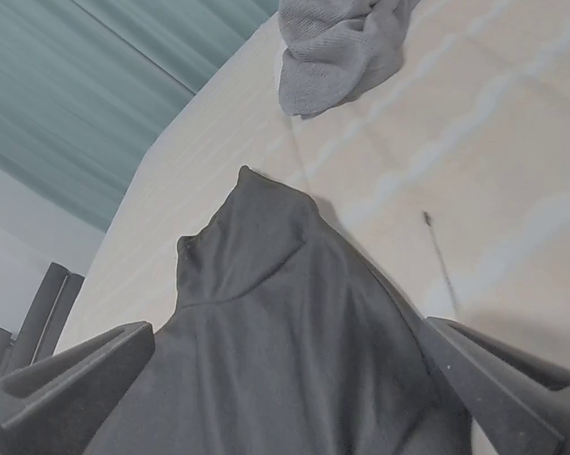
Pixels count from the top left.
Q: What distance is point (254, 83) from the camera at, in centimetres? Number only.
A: 53.5
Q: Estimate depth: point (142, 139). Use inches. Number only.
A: 65.9
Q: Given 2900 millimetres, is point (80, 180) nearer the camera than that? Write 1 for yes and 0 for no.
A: 1
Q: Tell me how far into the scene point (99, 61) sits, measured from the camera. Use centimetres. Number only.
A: 126.3
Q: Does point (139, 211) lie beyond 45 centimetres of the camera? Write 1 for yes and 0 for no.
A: 1
